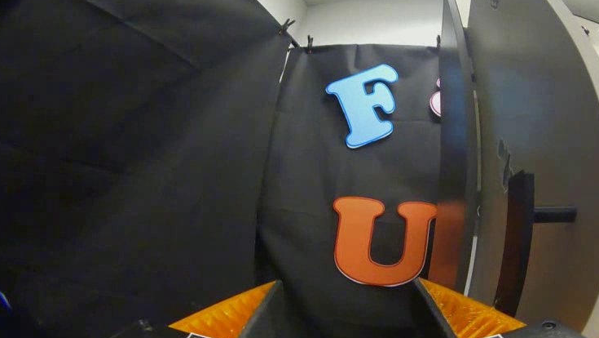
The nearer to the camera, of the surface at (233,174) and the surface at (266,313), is the surface at (266,313).
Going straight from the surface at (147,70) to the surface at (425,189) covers 80.8 centimetres.
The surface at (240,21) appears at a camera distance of 65.2 centimetres.
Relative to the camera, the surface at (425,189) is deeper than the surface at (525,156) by 55.9 centimetres.
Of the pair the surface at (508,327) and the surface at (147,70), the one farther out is the surface at (147,70).
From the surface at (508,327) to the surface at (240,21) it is 86.6 centimetres.
